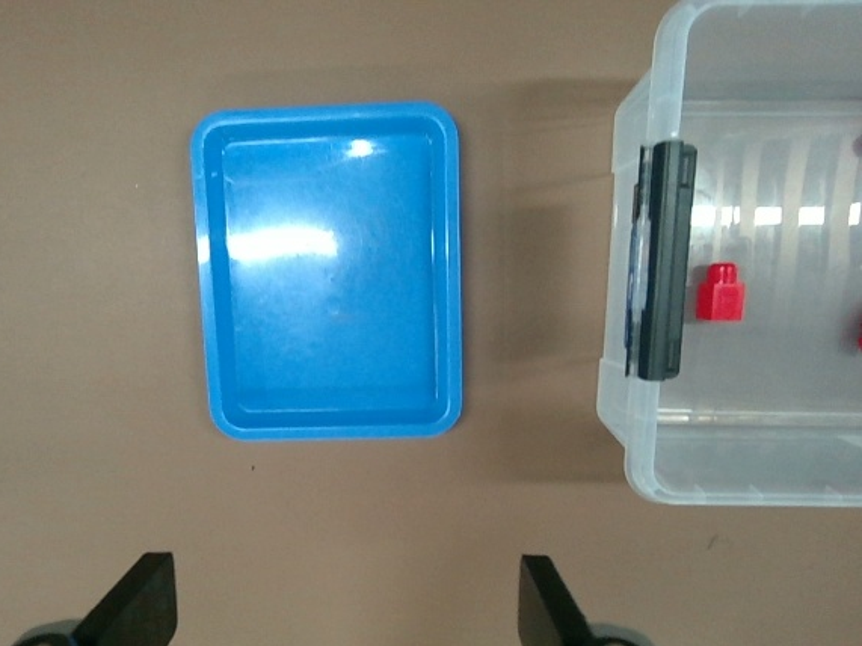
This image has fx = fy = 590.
Q1. Real dimensions only: which is smaller, the empty blue tray at pixel (335,429) or the red block at pixel (719,292)? Return JSON.
A1. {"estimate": "red block"}

Q2. In the wrist camera image, does the red block at pixel (719,292) need to be moved right or left to be at the empty blue tray at pixel (335,429)? Return JSON.
A2. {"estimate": "left"}

Q3. Relative to where the empty blue tray at pixel (335,429) is in the frame, is the red block at pixel (719,292) up or down? Return JSON.
A3. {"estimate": "up"}

